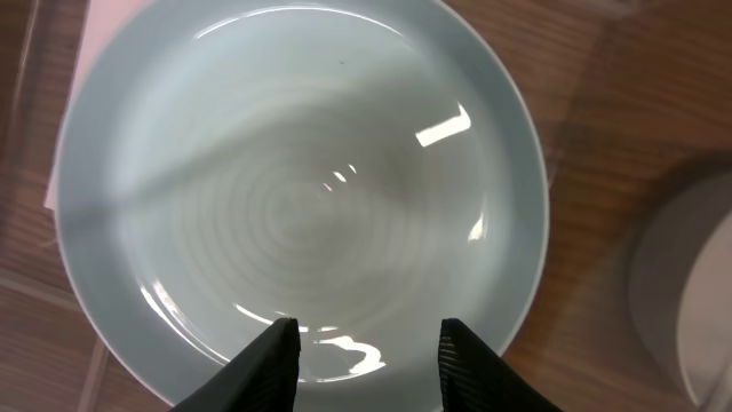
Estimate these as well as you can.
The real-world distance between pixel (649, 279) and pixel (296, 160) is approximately one hundred seventy millimetres.
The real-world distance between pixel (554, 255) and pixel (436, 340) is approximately sixty-seven millimetres.
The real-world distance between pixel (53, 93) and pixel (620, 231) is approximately two hundred sixty-six millimetres.
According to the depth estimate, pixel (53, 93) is one hundred sixty-eight millimetres from the camera.
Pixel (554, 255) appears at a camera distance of one hundred seventy millimetres.
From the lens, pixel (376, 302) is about one hundred seventy-one millimetres away.
